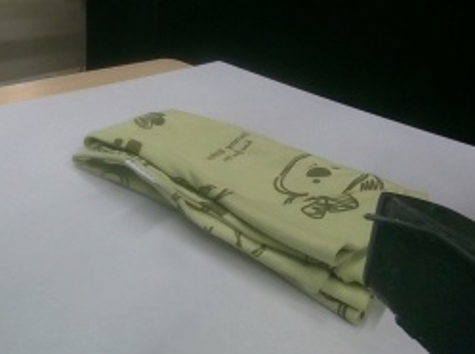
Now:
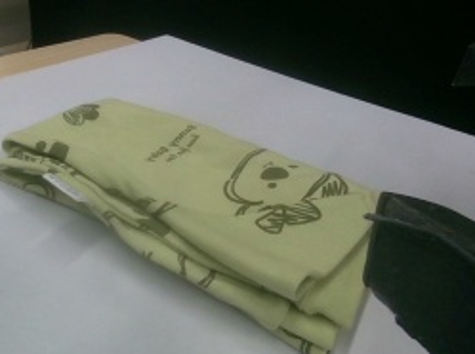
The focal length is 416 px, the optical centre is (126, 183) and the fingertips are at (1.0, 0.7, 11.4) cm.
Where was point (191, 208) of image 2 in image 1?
[246, 196]
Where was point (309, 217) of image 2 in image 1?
[348, 206]
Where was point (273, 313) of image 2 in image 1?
[315, 278]
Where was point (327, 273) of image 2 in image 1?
[362, 247]
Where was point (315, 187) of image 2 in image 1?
[354, 183]
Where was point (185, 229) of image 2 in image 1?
[241, 210]
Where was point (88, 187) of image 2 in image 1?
[159, 175]
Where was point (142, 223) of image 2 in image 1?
[204, 205]
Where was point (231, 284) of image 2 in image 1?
[279, 255]
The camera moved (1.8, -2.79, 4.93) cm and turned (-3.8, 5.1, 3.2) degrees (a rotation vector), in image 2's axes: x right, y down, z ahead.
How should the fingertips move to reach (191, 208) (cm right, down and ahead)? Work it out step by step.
Same point in image 1: (246, 196)
Lens distortion: small
With the camera's turn undone = (246, 196) rotated by (3.8, -5.1, -3.2) degrees = (207, 163)
Parallax in y = 163 - 208 = -45 px
Pixels from centre = 163 - 183 = -20 px
Depth = (focal length * move down - pixels from centre * move ahead) / parallax = (416 * (-2.79) - (-20) * 4.93) / (-45) = (-1160.64 - (-98.6)) / (-45) = -1062.04 / (-45) = 23.6 cm
Right of the camera = (x - centre x) * depth / focal length = (191 - 126) * 23.6 / 416 = 3.7 cm
Down from the camera = (y - centre y) * depth / focal length = (208 - 183) * 23.6 / 416 = 1.4 cm
Offset = (right, down, depth) - fingertips = (3.7, 1.4, 23.6) - (1.0, 0.7, 11.4) = (2.7, 0.7, 12.2) cm
Would closing now pinch that exact spot? no
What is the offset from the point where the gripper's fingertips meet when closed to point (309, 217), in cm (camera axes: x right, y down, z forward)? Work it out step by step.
Same point in image 1: (348, 206)
Lens distortion: small
With the camera's turn undone = (348, 206) rotated by (3.8, -5.1, -3.2) degrees = (303, 167)
Parallax in y = 167 - 217 = -50 px
Pixels from centre = 167 - 183 = -16 px
Depth = (focal length * move down - pixels from centre * move ahead) / parallax = (416 * (-2.79) - (-16) * 4.93) / (-50) = (-1160.64 - (-78.88)) / (-50) = -1081.76 / (-50) = 21.6 cm
Right of the camera = (x - centre x) * depth / focal length = (309 - 126) * 21.6 / 416 = 9.5 cm
Down from the camera = (y - centre y) * depth / focal length = (217 - 183) * 21.6 / 416 = 1.8 cm
Offset = (right, down, depth) - fingertips = (9.5, 1.8, 21.6) - (1.0, 0.7, 11.4) = (8.5, 1.1, 10.2) cm
Would closing now pinch that exact spot? no
